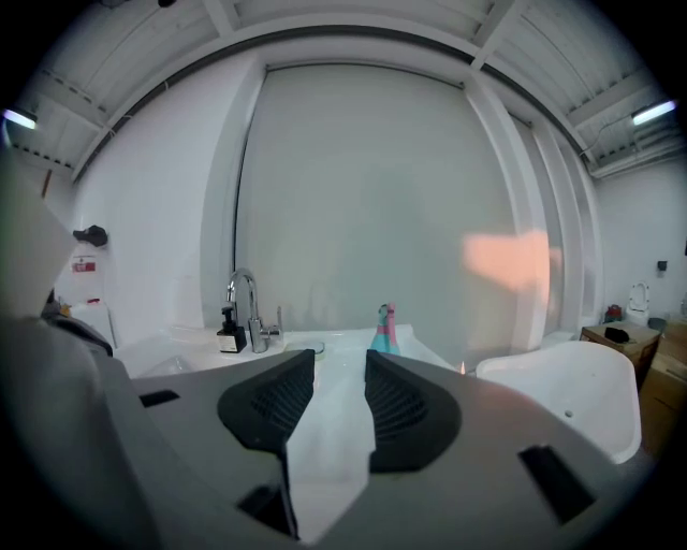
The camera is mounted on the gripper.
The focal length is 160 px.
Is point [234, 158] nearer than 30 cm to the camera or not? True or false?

False

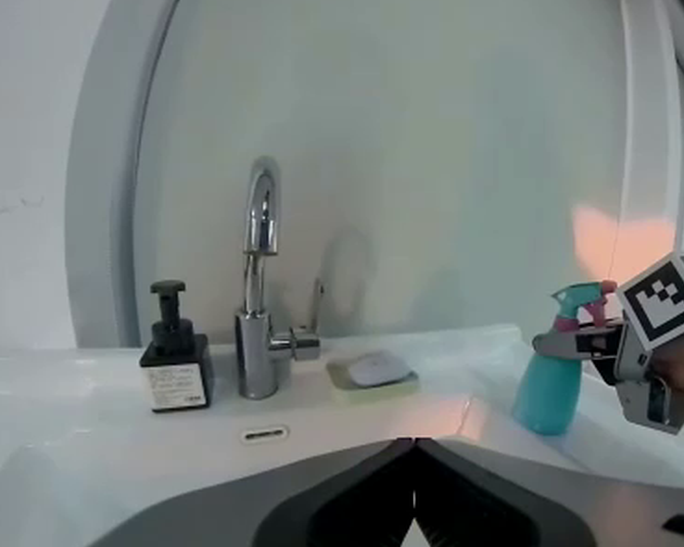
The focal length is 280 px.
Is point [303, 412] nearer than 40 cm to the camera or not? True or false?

True

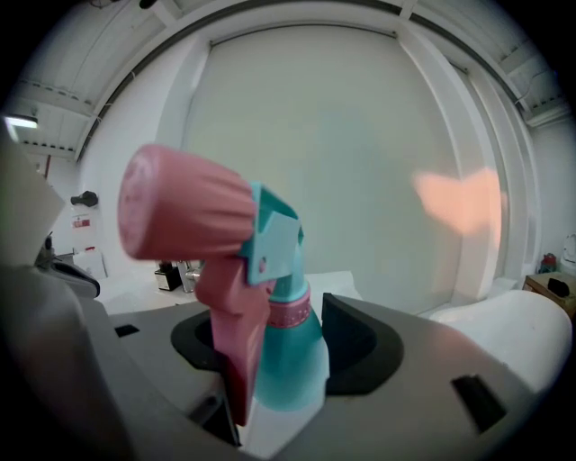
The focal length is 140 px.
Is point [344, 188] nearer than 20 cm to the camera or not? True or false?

False

